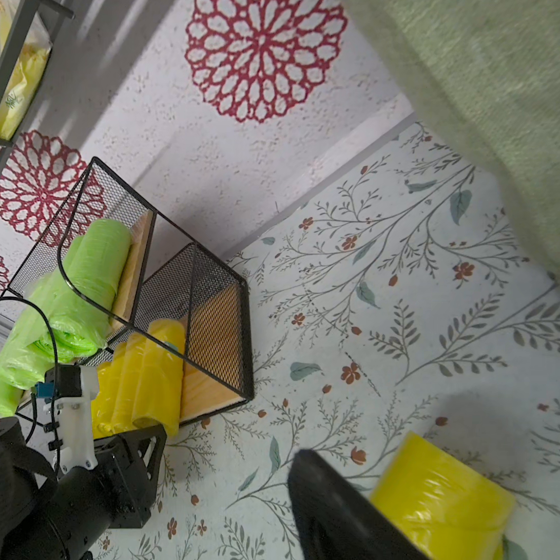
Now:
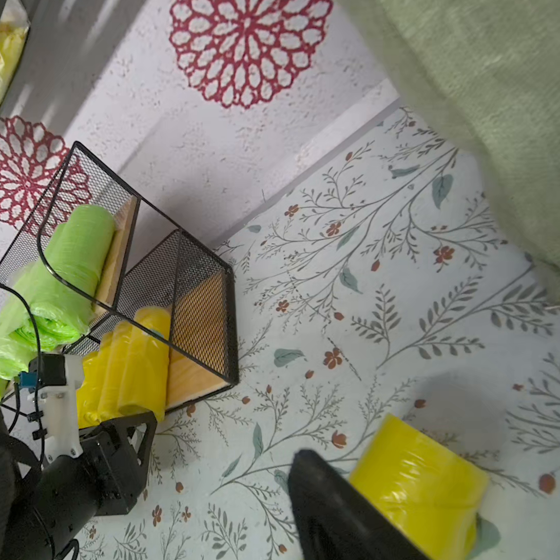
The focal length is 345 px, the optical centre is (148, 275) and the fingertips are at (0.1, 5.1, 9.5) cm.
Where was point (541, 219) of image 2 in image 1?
out of view
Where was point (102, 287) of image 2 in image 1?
[120, 301]
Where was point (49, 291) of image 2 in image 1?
[67, 305]
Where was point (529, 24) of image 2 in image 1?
[552, 54]
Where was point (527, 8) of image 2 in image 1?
[550, 39]
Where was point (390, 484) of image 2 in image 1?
[413, 504]
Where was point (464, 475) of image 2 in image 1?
[489, 496]
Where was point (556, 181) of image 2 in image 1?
out of view
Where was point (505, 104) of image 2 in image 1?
[527, 129]
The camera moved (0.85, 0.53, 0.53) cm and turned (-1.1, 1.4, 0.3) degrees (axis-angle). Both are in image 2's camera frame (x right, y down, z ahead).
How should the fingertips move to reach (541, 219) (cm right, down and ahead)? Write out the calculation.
Same point in image 1: out of view, so can't triangulate
Estimated depth ~ 17.5 cm
Right of the camera ~ 20.0 cm
Down from the camera ~ -2.6 cm
Offset = (right, down, depth) - fingertips = (20.0, -2.6, 17.5) - (0.1, 5.1, 9.5) = (19.9, -7.7, 8.0) cm
If I closed now, would that point be between the fingertips? no
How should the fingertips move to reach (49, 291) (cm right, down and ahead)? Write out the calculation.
Same point in image 1: (67, 305)
Lens distortion: small, but non-square pixels can throw off triangulation
Estimated depth ~ 30.4 cm
Right of the camera = (x - centre x) * depth / focal length = (49 - 148) * 30.4 / 345 = -8.7 cm
Down from the camera = (y - centre y) * depth / focal length = (291 - 275) * 30.4 / 345 = 1.4 cm
Offset = (right, down, depth) - fingertips = (-8.7, 1.4, 30.4) - (0.1, 5.1, 9.5) = (-8.8, -3.7, 20.9) cm
If I closed now, would that point be between the fingertips? no
